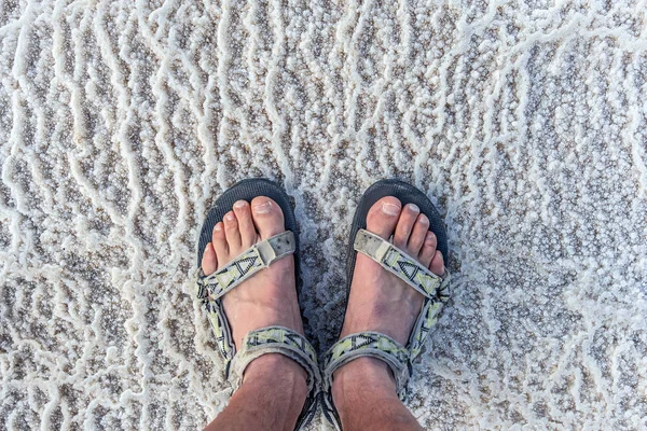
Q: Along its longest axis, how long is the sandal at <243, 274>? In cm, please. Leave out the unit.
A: 26.5
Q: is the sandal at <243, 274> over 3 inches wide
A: Yes
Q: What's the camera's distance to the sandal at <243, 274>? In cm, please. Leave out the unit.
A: 73.4
